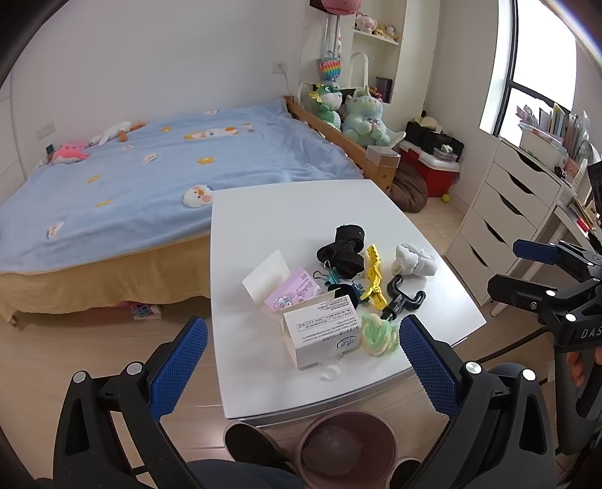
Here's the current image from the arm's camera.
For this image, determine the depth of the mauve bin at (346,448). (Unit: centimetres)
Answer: The camera is 44.6 cm from the mauve bin at (346,448).
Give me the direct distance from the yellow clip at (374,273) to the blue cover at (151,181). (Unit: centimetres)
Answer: Estimated: 69.2 cm.
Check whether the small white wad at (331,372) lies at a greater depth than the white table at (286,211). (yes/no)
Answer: No.
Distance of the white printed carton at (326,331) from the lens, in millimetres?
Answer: Roughly 190 mm.
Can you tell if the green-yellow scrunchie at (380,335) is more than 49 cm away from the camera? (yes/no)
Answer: No.
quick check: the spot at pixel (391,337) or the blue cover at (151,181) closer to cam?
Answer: That would be the spot at pixel (391,337).
